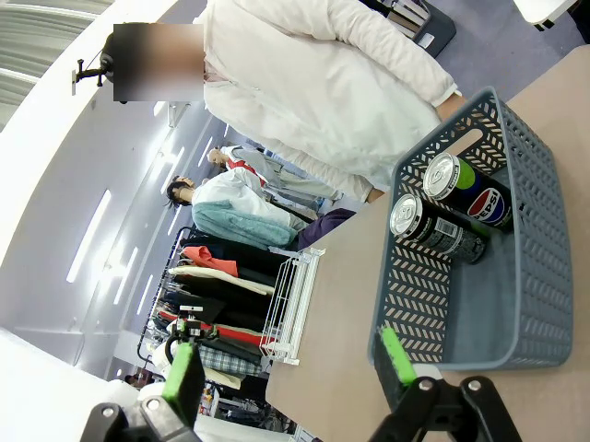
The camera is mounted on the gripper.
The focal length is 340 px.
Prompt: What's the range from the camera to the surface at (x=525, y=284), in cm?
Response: 25.2 cm

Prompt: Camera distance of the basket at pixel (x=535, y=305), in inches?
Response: 9.9 in

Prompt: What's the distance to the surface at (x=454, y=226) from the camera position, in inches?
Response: 16.6 in

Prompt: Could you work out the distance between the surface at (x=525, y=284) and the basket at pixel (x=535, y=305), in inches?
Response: 1.0 in

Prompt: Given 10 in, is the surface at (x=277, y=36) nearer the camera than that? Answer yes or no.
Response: no

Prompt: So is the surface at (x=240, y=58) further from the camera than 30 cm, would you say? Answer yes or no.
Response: yes

